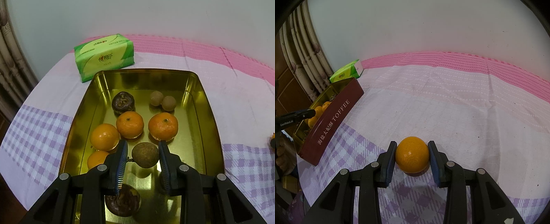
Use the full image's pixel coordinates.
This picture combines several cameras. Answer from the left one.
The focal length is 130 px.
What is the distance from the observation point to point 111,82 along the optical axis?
0.745 ft

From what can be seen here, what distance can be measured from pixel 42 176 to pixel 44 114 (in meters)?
0.13

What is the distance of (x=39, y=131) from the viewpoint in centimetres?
19.7

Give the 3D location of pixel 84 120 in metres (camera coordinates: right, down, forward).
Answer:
(-0.077, 0.013, 0.175)

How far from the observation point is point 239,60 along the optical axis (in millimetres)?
319

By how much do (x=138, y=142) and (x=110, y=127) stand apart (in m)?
0.05

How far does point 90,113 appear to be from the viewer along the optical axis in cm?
19.2

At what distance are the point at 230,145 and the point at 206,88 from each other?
13.0cm

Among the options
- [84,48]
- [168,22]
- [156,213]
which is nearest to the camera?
[156,213]

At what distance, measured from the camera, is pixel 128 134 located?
16.7 centimetres

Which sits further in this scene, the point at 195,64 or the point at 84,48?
the point at 195,64

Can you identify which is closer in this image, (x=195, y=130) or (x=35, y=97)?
(x=195, y=130)

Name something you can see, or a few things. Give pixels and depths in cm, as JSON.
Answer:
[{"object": "round fruit", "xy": [145, 155], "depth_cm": 10.4}, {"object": "wrinkled fruit", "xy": [123, 102], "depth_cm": 19.9}, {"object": "tin", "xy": [206, 103], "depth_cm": 15.7}, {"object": "tissue pack", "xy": [104, 56], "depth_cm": 24.7}, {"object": "cloth-covered table", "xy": [44, 98], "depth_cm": 25.1}]

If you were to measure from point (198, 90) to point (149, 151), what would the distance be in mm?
138

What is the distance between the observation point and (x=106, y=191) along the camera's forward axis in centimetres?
6.5

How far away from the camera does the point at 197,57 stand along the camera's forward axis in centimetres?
31.4

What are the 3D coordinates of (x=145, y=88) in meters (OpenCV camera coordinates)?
(0.015, -0.044, 0.235)

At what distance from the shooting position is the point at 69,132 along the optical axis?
5.46 inches
